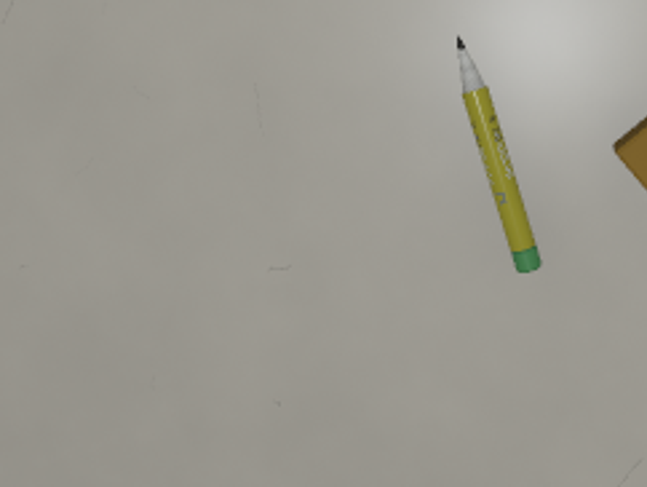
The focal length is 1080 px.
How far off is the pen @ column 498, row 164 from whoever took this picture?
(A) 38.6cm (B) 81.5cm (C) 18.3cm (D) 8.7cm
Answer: A
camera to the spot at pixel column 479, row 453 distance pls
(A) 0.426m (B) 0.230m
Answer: A
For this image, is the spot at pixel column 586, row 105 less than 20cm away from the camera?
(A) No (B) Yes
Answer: A
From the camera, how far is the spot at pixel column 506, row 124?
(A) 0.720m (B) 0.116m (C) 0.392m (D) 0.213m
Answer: C
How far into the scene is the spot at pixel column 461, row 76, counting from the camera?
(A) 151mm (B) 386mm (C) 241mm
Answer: B
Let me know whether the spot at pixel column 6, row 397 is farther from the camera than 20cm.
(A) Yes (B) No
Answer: A
